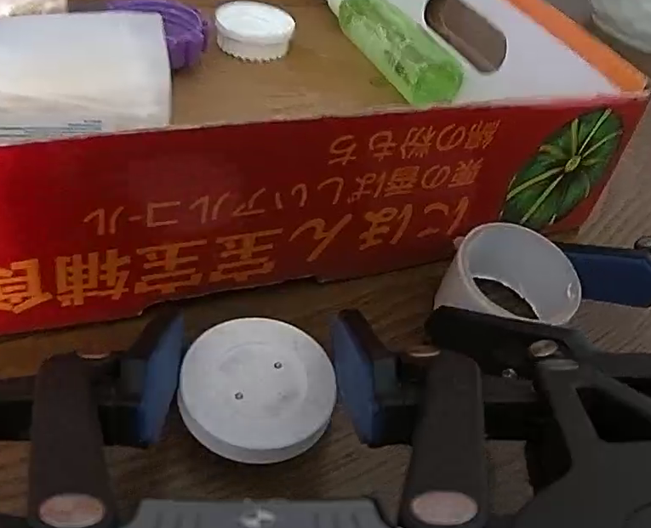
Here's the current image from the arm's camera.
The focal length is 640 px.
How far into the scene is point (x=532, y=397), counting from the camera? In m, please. 0.104 m
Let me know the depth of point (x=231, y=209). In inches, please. 6.5 in
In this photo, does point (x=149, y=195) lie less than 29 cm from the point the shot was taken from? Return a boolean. true
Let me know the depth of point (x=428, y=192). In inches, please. 7.7 in
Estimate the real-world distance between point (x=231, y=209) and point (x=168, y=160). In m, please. 0.026 m
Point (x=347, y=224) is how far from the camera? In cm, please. 19.0 cm
